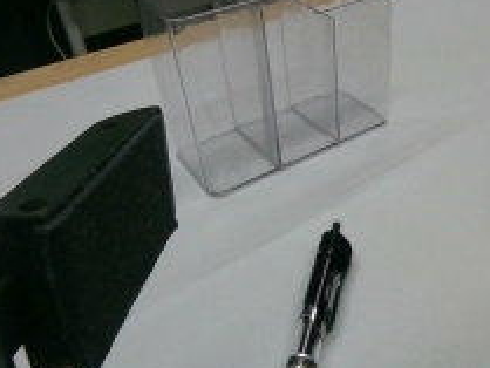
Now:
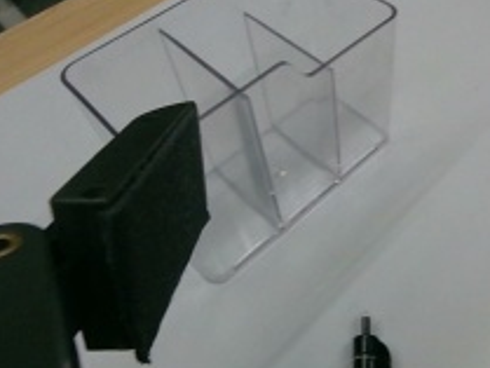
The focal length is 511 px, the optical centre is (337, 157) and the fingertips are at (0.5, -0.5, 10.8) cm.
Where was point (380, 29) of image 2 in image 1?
out of view
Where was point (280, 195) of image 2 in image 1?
[282, 146]
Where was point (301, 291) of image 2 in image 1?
[286, 210]
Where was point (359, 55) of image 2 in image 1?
[357, 13]
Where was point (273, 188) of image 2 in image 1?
[278, 139]
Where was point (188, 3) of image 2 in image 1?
out of view
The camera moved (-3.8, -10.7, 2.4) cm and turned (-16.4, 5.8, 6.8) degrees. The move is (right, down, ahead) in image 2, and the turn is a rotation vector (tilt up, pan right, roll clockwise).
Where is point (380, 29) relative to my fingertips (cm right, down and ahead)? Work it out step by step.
Same point in image 1: out of view, so can't triangulate
Depth by eye: about 22.0 cm
Right of the camera = (x - centre x) * depth / focal length = (380 - 337) * 22.0 / 511 = 1.9 cm
Down from the camera = (y - centre y) * depth / focal length = (29 - 157) * 22.0 / 511 = -5.5 cm
Offset = (right, down, depth) - fingertips = (1.9, -5.5, 22.0) - (0.5, -0.5, 10.8) = (1.4, -5.0, 11.2) cm
Between the fingers? no
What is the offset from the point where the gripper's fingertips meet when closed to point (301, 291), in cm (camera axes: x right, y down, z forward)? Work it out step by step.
Same point in image 1: (286, 210)
Lens distortion: small
Corrected for the turn = (286, 210) rotated by (16.4, -5.8, -6.8) degrees = (230, 71)
Parallax in y = 71 - 291 = -220 px
Pixels from centre = 71 - 157 = -86 px
Depth = (focal length * move down - pixels from centre * move ahead) / parallax = (511 * (-10.7) - (-86) * 2.4) / (-220) = (-5467.7 - (-206.4)) / (-220) = -5261.3 / (-220) = 23.9 cm
Right of the camera = (x - centre x) * depth / focal length = (301 - 337) * 23.9 / 511 = -1.7 cm
Down from the camera = (y - centre y) * depth / focal length = (291 - 157) * 23.9 / 511 = 6.3 cm
Offset = (right, down, depth) - fingertips = (-1.7, 6.3, 23.9) - (0.5, -0.5, 10.8) = (-2.2, 6.8, 13.1) cm
Between the fingers? no
